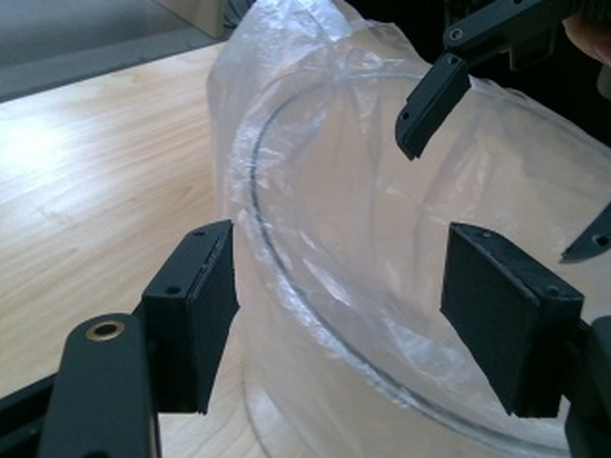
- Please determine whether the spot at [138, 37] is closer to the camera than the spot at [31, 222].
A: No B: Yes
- A
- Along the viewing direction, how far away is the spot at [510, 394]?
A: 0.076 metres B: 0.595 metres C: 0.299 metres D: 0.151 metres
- A
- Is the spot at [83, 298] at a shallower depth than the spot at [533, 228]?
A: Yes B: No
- B
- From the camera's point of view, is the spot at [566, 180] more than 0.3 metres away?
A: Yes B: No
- B
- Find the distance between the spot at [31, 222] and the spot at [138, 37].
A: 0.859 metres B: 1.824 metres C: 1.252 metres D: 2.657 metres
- B
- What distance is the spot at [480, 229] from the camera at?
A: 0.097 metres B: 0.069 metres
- A
